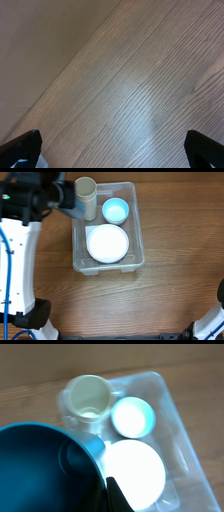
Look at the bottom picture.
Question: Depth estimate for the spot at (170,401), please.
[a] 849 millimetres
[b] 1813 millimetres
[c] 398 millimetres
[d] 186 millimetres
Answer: c

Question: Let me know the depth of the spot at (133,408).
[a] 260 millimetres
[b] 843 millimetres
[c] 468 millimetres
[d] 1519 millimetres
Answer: c

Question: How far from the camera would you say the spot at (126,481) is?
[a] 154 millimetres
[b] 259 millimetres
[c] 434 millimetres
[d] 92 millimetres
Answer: c

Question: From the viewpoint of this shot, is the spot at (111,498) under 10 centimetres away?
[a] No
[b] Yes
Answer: b

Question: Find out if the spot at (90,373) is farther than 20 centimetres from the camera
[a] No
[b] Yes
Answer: b

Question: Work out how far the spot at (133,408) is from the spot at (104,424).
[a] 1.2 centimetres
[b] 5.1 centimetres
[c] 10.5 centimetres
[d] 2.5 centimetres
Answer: c

